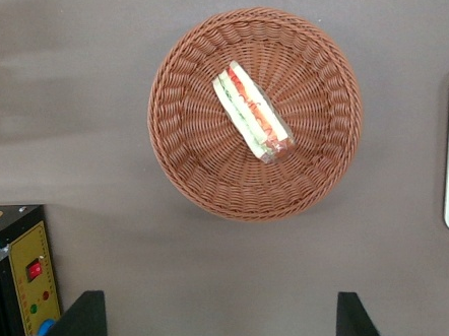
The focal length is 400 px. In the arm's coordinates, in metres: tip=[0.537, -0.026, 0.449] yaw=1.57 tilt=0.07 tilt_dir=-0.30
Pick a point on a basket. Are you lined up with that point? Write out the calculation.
Basket: pixel (192, 151)
Spot straight below the gripper: (249, 139)
Offset right in the picture ≈ -0.086 m
Offset up in the picture ≈ -0.016 m
Picture right, in the arm's axes = (cos(yaw), sin(yaw)) = (cos(1.57), sin(1.57)) = (0.001, 1.000)
Picture up, in the arm's axes = (-sin(yaw), cos(yaw)) = (-1.000, 0.001)
Move = offset right × picture right + offset up × picture up = -0.086 × (0.001, 1.000) + (-0.016) × (-1.000, 0.001) = (0.016, -0.086) m
New position = tip + move = (0.537, -0.026) + (0.016, -0.086) = (0.553, -0.112) m
Length of the move = √(0.016² + (-0.086)²) = 0.087 m
Lined up (within 0.02 m)? 0.087 ≥ 0.02, so no
